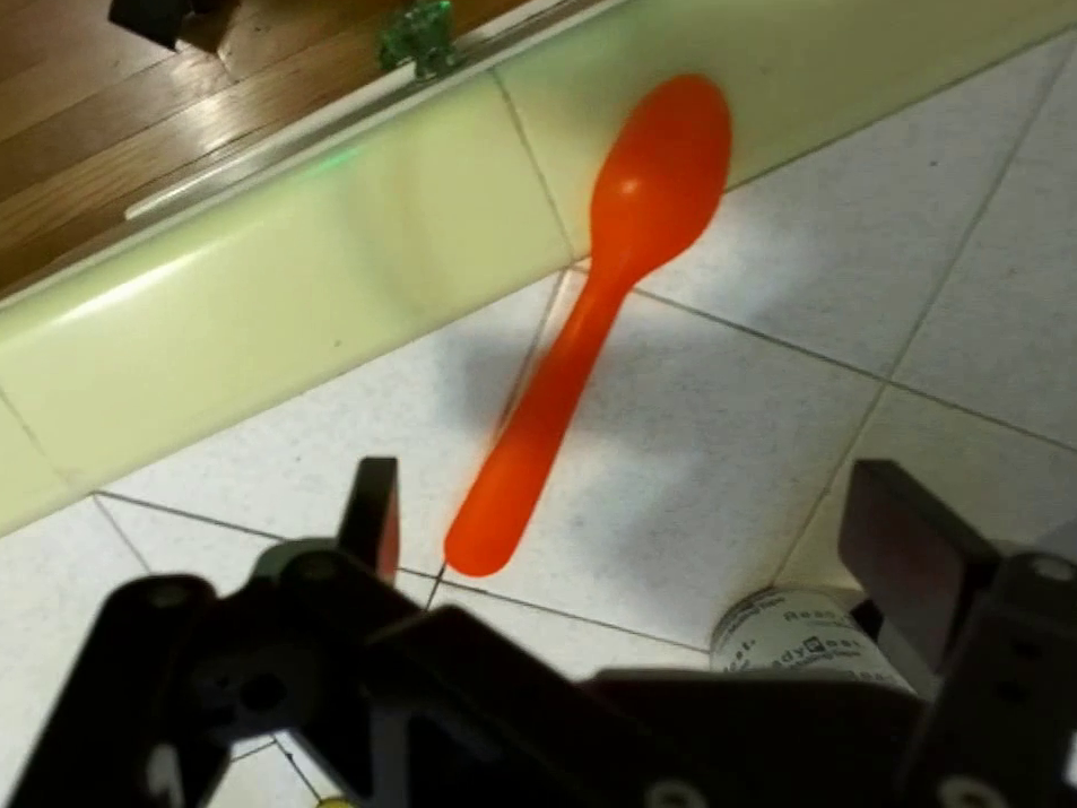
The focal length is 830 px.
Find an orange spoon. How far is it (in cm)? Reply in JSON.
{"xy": [665, 171], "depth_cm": 21.2}
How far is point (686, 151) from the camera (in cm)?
21.1
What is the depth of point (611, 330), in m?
0.240
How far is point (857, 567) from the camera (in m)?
0.156
